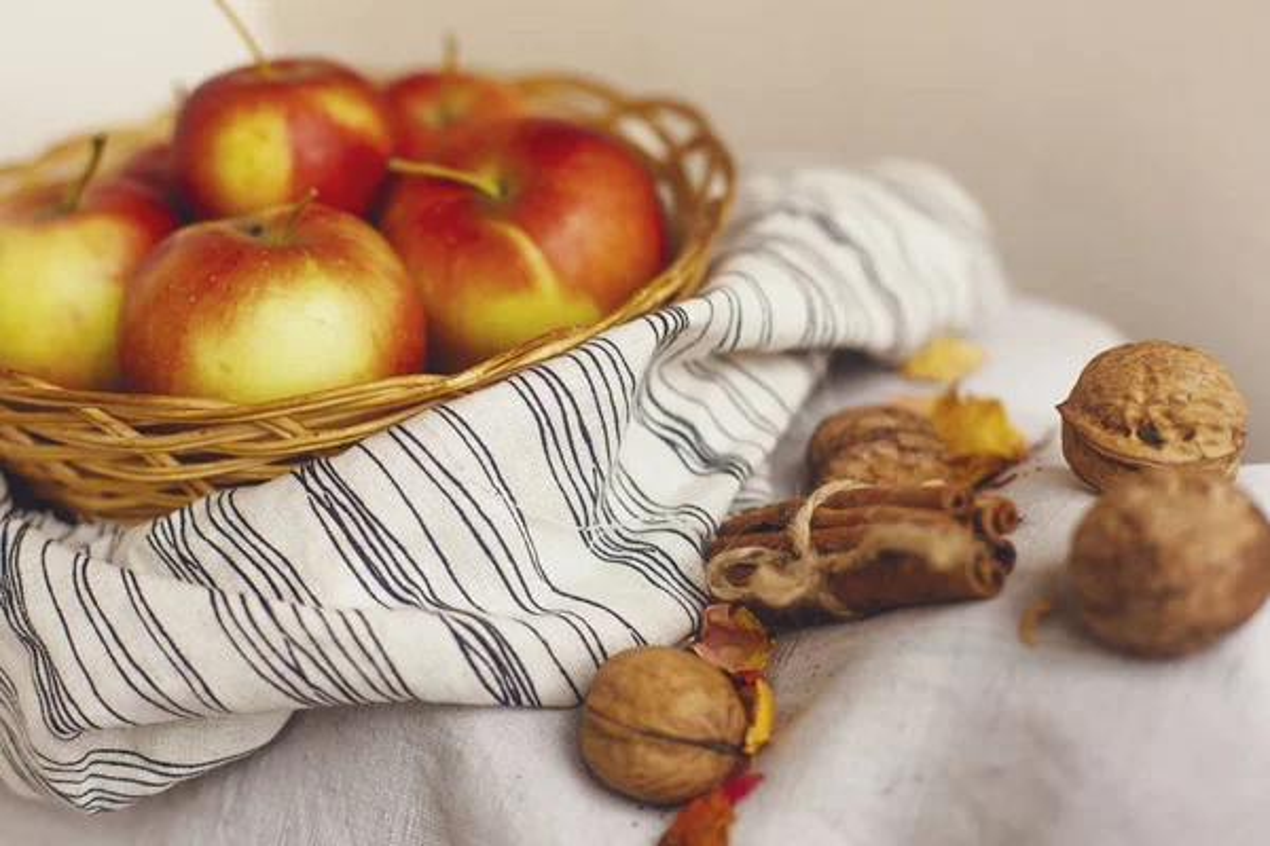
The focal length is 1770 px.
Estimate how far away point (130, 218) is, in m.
0.42
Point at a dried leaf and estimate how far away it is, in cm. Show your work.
Pixel: (976, 436)
Edge pixels: (938, 398), (1006, 468)
Apparent size = √((1006 - 938)² + (468 - 398)²) = 98 px
True size ≈ 2.3 cm
Distance = focal length · true size / apparent size = 1770 · 2.3 / 98 = 41.5 cm
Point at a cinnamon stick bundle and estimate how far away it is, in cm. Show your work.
Pixel: (864, 550)
Edge pixels: (708, 565), (1017, 525)
Apparent size = √((1017 - 708)² + (565 - 525)²) = 312 px
True size ≈ 6.1 cm
Distance = focal length · true size / apparent size = 1770 · 6.1 / 312 = 34.6 cm
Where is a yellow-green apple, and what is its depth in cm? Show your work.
Pixel: (269, 307)
Edge pixels: (119, 322), (418, 295)
Apparent size = √((418 - 119)² + (322 - 295)²) = 300 px
True size ≈ 6.5 cm
Distance = focal length · true size / apparent size = 1770 · 6.5 / 300 = 38.4 cm
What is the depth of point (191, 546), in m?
0.36
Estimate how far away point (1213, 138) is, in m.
0.49
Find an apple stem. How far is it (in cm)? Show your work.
Pixel: (447, 176)
Edge pixels: (390, 161), (500, 189)
Apparent size = √((500 - 390)² + (189 - 161)²) = 114 px
True size ≈ 2.7 cm
Distance = focal length · true size / apparent size = 1770 · 2.7 / 114 = 41.9 cm
